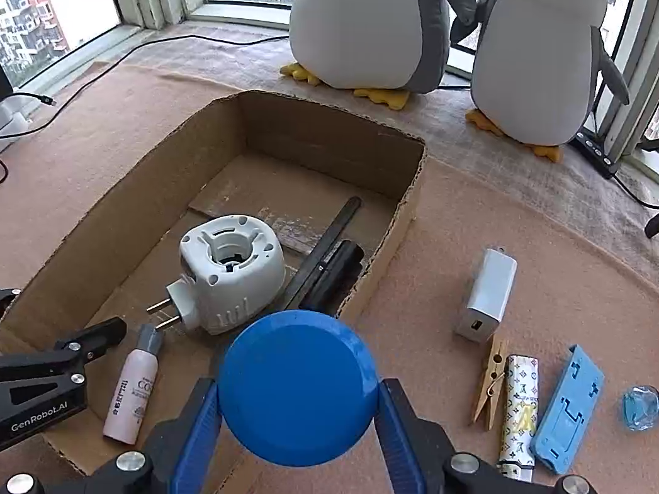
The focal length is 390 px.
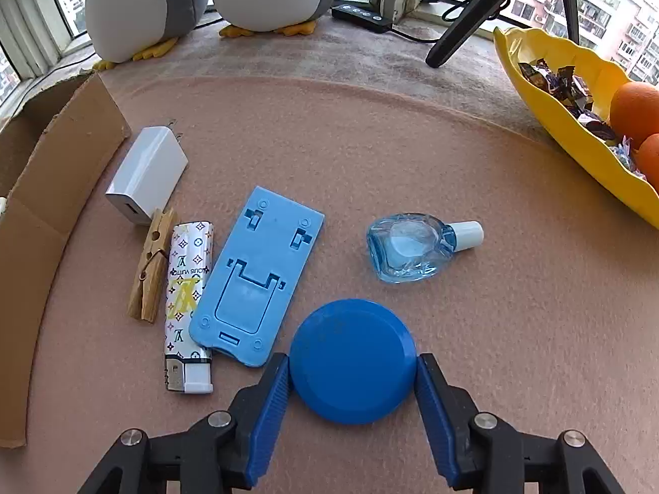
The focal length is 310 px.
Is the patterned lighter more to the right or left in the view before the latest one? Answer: right
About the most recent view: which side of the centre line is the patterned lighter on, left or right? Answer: left
